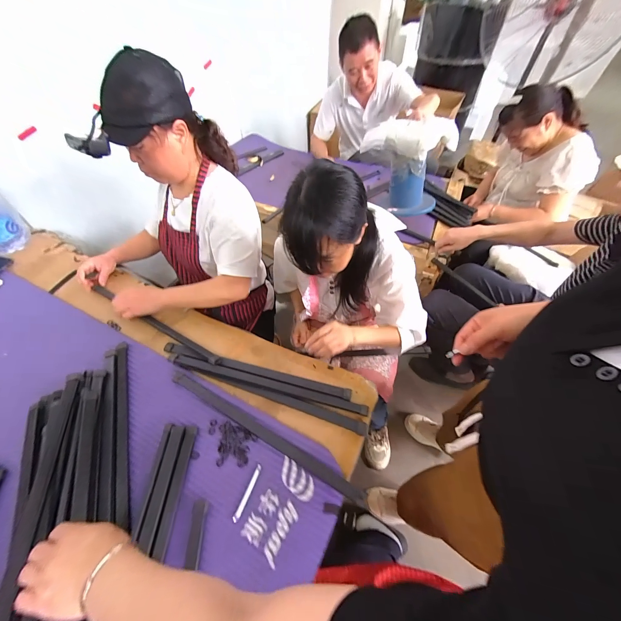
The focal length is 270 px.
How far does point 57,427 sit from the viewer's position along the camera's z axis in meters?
0.504

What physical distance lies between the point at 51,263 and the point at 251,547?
98.8 cm

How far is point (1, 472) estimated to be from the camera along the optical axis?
0.510 metres

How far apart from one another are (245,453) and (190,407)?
6.23 inches

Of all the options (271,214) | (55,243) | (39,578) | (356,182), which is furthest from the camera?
(271,214)

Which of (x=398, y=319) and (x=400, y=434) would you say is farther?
(x=400, y=434)

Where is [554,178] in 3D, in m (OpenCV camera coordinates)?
(0.970, -0.526, 1.080)

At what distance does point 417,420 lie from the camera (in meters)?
1.151

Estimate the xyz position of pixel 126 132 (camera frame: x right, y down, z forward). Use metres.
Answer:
(-0.392, -0.378, 0.579)

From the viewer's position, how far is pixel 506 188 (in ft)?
4.397

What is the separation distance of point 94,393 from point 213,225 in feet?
1.507

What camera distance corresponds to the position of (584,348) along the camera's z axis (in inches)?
8.17

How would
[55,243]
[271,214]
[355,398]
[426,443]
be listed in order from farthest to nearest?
1. [271,214]
2. [426,443]
3. [55,243]
4. [355,398]

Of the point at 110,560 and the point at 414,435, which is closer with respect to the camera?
the point at 110,560

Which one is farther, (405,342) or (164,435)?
(405,342)

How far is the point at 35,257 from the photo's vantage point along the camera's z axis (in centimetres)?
86.0

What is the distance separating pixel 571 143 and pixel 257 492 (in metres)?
1.597

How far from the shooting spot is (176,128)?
2.052ft

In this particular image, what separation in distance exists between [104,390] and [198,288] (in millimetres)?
298

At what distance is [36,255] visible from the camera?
2.835 feet

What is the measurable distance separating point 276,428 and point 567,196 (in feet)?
4.728

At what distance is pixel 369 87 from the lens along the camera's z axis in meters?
1.283

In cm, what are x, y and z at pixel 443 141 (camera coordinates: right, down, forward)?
(44.6, -56.4, 90.9)
